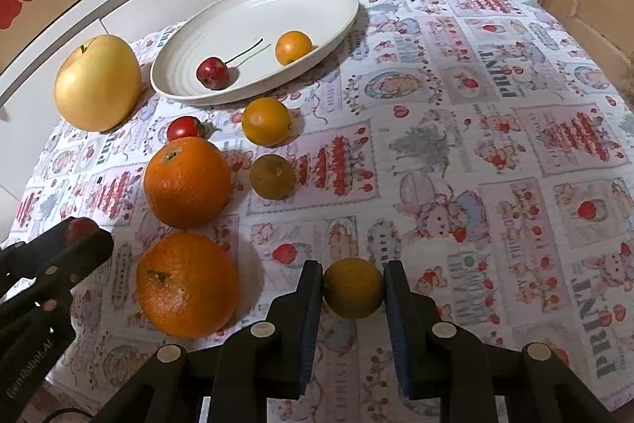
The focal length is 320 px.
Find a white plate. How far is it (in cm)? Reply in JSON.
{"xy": [317, 7], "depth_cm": 26.6}
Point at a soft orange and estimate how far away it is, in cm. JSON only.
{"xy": [186, 276], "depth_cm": 11.5}
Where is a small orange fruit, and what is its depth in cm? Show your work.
Pixel: (265, 118)
Edges: (266, 97), (266, 146)
Span in pixels = 146 - 97 = 49 px
True span ≈ 2.9 cm
Depth = focal length * true span / span in pixels = 320 * 2.9 / 49 = 18.9 cm
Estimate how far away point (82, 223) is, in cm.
13.0
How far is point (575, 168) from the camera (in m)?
0.149
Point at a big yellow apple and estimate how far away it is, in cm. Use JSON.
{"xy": [97, 86], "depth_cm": 18.7}
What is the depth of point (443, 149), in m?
0.169
